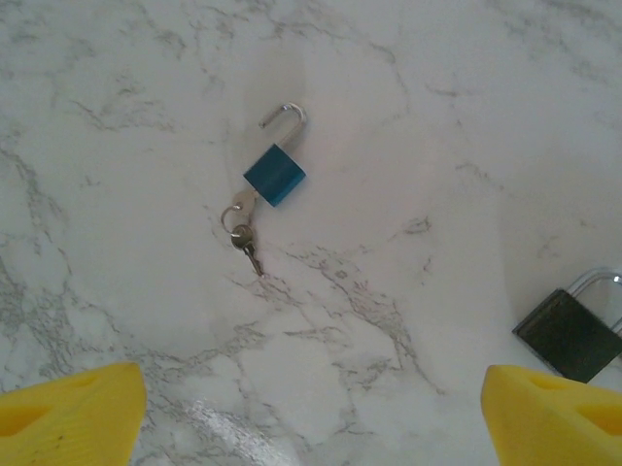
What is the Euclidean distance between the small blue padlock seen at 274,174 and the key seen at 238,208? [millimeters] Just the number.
28
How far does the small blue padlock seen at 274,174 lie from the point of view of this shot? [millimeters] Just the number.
197
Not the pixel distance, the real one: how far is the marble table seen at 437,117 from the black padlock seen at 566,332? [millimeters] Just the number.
115
